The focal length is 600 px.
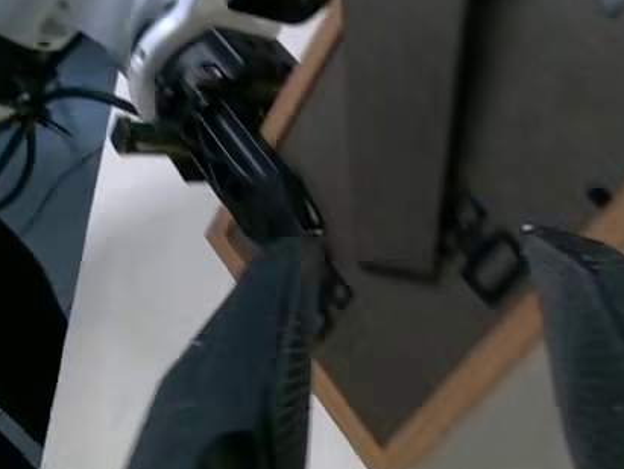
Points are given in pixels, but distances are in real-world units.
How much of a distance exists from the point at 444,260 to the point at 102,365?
0.256 meters

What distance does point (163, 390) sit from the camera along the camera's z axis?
0.220 feet

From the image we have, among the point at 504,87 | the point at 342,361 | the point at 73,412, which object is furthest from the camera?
the point at 73,412

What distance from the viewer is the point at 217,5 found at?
0.231m

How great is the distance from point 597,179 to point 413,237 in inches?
2.12

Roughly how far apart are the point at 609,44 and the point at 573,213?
0.041 meters

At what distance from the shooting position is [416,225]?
0.555ft

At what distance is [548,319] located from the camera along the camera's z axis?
0.087 metres

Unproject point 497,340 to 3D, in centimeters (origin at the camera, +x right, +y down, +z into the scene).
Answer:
(4.9, 2.8, 15.8)

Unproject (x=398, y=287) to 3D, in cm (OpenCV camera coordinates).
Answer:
(2.6, 1.6, 18.1)

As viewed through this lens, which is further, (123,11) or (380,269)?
(123,11)

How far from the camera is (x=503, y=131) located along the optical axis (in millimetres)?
150

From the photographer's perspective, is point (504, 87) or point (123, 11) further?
point (123, 11)

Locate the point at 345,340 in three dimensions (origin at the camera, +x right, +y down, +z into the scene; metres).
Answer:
(0.011, 0.035, 0.199)

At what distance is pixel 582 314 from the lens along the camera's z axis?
0.073 metres

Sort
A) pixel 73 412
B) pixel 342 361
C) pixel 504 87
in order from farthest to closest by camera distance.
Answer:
pixel 73 412, pixel 342 361, pixel 504 87

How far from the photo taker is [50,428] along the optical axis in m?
0.344

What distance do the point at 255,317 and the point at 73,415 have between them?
309mm

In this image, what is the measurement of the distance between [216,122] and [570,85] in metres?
0.130

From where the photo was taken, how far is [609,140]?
132 millimetres

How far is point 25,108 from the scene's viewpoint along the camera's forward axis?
0.331m

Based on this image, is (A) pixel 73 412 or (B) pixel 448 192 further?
(A) pixel 73 412
